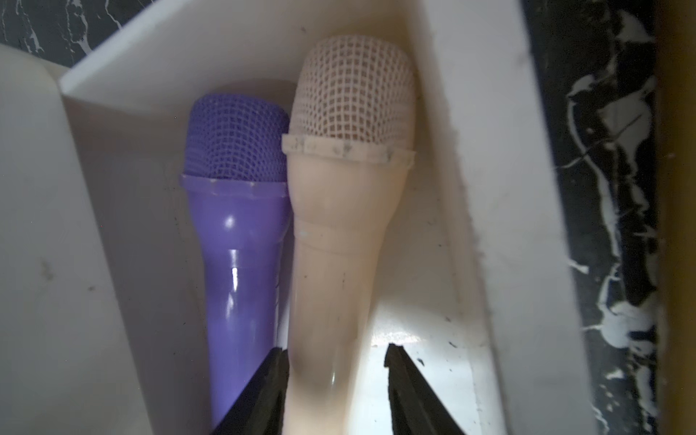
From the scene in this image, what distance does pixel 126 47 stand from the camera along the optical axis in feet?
0.236

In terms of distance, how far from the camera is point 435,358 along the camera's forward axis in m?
0.128

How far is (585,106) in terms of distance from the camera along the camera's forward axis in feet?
0.318

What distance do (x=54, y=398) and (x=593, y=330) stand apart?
191 mm

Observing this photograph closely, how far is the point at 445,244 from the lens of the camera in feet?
0.396

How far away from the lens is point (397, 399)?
0.275 feet

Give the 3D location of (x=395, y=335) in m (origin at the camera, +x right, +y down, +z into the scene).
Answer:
(0.032, 0.059, 0.135)

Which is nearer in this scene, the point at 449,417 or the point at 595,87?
the point at 449,417

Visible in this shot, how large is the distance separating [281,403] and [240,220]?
6.4 cm

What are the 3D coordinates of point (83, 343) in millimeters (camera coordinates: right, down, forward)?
(-78, 35, 74)

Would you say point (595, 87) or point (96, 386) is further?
point (595, 87)

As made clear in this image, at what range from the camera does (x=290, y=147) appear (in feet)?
0.268

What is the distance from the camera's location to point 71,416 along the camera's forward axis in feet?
0.226

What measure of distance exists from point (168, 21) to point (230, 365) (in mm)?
118

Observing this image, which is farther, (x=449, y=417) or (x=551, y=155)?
(x=551, y=155)

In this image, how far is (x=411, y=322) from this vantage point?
0.429 ft

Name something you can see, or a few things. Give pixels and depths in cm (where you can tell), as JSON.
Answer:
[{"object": "cream microphone", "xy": [339, 245]}, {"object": "purple microphone", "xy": [237, 226], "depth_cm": 9.6}]
